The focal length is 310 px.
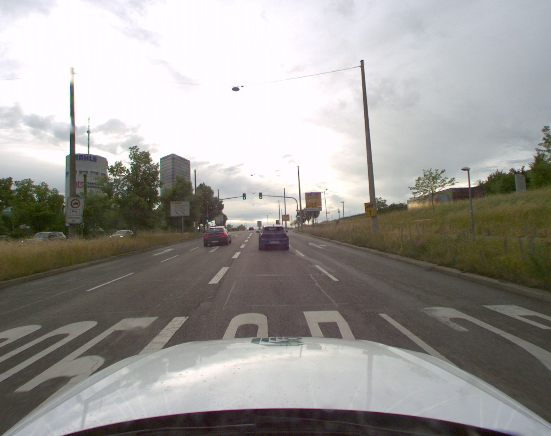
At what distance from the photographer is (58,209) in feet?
150

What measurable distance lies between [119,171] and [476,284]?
26.7 metres

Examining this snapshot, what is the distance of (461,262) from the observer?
8.86 m

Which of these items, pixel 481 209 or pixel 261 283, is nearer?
pixel 261 283

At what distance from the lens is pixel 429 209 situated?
3302 cm

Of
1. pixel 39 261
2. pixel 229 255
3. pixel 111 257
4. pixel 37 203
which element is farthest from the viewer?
pixel 37 203

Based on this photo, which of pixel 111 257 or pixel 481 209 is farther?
pixel 481 209

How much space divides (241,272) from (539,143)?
18462 mm

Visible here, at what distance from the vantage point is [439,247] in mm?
10649

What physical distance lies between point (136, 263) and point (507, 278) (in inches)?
537

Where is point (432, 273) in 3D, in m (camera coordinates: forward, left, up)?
(8.82, -4.41, -1.54)

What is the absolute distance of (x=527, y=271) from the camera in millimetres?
6920

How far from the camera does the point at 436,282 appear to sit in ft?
24.8

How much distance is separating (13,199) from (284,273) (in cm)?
4102

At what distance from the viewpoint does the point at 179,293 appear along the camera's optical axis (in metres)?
7.15

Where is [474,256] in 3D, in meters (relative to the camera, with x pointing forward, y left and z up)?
(8.97, -5.68, -1.08)

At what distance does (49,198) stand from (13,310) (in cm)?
4608

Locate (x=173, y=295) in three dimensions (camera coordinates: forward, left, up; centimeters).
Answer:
(691, 228, -169)

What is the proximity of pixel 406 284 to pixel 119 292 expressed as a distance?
6853 millimetres

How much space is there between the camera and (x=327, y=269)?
33.1 feet

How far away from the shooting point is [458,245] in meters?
10.4

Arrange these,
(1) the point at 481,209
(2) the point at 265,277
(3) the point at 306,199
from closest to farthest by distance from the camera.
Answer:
(2) the point at 265,277 < (1) the point at 481,209 < (3) the point at 306,199

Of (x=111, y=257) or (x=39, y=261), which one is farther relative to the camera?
(x=111, y=257)
